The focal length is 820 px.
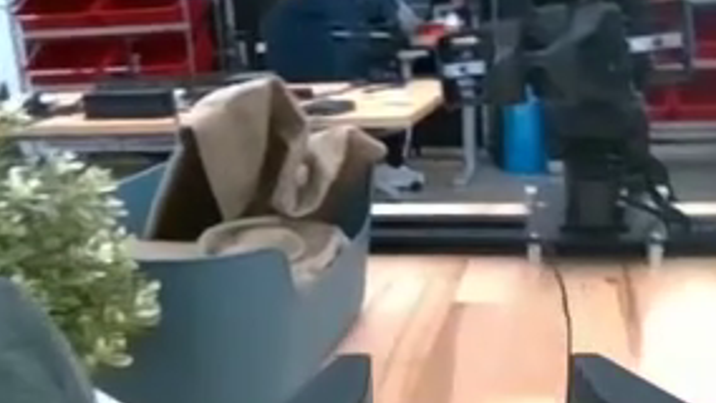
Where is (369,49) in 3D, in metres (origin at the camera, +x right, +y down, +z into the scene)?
(0.052, -0.614, 3.367)

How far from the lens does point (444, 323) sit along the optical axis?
614mm

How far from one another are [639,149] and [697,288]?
0.483 ft

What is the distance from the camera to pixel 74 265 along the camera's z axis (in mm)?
330

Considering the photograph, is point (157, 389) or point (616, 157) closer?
point (157, 389)

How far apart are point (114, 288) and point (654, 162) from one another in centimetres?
58.2

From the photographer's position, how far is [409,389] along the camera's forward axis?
51.9cm

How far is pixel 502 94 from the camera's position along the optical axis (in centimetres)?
58.0

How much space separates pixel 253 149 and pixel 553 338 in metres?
0.27

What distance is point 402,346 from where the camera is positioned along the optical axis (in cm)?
58.5

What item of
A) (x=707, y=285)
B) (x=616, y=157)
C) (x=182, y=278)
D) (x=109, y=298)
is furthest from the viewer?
(x=616, y=157)

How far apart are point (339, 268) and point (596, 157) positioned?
0.30m

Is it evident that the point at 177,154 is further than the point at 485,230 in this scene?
No

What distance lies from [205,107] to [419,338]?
235mm

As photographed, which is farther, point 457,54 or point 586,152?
point 586,152

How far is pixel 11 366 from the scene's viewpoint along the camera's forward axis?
0.17m

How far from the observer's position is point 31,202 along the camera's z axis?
32.2cm

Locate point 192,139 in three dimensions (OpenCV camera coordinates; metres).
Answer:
(-0.122, -0.045, 0.622)

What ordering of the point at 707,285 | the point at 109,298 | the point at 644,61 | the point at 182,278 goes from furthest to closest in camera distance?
the point at 707,285
the point at 644,61
the point at 182,278
the point at 109,298

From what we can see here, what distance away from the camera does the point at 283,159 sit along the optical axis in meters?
0.66

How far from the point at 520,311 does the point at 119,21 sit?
4.06 m

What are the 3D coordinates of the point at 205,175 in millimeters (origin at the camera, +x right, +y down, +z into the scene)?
(-115, -19, 630)

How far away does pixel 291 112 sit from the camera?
0.66 m
